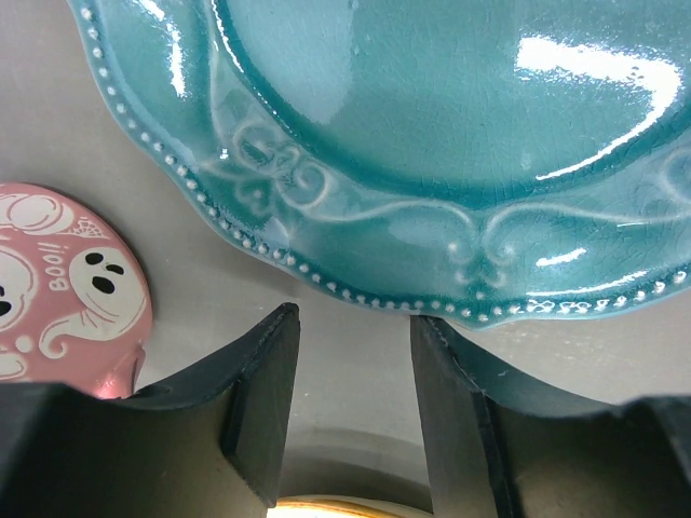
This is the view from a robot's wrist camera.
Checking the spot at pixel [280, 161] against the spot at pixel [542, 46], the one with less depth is the spot at pixel [542, 46].
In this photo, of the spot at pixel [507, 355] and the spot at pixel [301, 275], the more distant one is the spot at pixel [507, 355].
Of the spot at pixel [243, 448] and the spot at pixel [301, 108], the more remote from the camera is the spot at pixel [301, 108].
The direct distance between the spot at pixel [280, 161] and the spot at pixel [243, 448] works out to 0.075 m.
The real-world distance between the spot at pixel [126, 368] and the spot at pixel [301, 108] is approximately 0.112 m.
